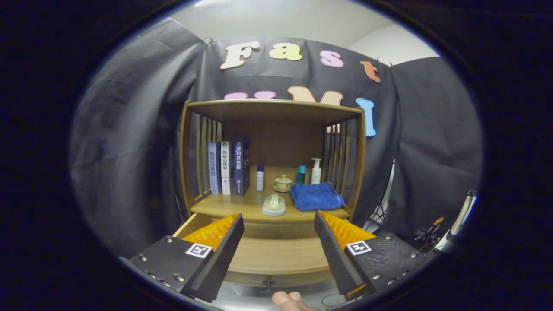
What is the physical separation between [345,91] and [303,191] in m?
0.800

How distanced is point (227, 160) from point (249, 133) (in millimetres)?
224

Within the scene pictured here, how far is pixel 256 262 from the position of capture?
1.004ft

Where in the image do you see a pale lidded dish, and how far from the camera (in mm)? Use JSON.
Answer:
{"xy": [274, 204], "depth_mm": 419}

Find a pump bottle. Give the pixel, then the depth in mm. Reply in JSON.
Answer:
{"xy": [316, 171], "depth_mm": 638}

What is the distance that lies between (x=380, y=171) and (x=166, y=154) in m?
1.439

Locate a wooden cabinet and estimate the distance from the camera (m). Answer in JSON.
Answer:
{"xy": [272, 108], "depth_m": 0.424}

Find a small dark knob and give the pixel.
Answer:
(268, 284)

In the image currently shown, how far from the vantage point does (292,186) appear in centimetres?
57.7

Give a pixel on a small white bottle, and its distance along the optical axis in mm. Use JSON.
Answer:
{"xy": [259, 178], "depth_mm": 622}

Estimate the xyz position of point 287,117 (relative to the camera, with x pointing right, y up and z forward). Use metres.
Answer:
(0.032, 0.203, 0.549)

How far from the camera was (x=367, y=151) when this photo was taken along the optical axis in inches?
31.91

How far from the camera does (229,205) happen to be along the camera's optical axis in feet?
1.514

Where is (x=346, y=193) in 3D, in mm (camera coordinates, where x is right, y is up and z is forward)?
(429, -238, 815)

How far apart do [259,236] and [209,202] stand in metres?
0.231

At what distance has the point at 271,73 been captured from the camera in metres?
0.753

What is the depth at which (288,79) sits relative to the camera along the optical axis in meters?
0.761

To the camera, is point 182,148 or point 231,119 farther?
point 231,119

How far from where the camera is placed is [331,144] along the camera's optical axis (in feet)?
2.101

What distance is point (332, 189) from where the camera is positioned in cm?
50.3

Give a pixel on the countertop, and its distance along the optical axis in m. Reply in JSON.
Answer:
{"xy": [242, 207], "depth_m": 0.455}

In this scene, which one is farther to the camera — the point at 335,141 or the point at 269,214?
the point at 335,141
